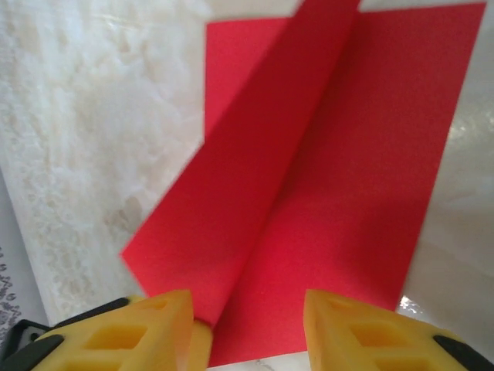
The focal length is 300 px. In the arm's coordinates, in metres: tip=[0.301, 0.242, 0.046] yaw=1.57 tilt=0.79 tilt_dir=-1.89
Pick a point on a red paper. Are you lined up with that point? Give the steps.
Red paper: pixel (343, 223)
Going straight down, the gripper lands at: (306, 267)
Error right in the image ≈ 0.014 m
Error up in the image ≈ 0.021 m
Image right, in the arm's axes = (cos(yaw), sin(yaw)) = (cos(1.57), sin(1.57)) = (0.001, 1.000)
Image up, in the arm's axes = (-sin(yaw), cos(yaw)) = (-1.000, 0.001)
Move = error right · image right + error up · image up = 0.014 · (0.001, 1.000) + 0.021 · (-1.000, 0.001) = (-0.021, 0.014) m
New position = tip + move = (0.301, 0.242) + (-0.021, 0.014) = (0.280, 0.256) m
Distance to move = √((-0.021)² + 0.014²) = 0.025 m
Lined up (within 0.02 m)? 0.025 ≥ 0.02, so no
